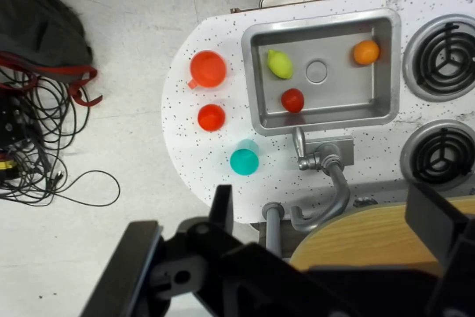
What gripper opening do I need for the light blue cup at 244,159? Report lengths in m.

Probably around 0.045 m.

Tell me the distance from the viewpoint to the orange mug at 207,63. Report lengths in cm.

It's 49.5 cm away.

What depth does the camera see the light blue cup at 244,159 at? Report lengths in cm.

Depth: 51.7 cm.

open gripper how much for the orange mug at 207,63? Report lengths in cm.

About 5.6 cm across.

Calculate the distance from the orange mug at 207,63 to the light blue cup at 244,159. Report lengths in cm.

15.9 cm

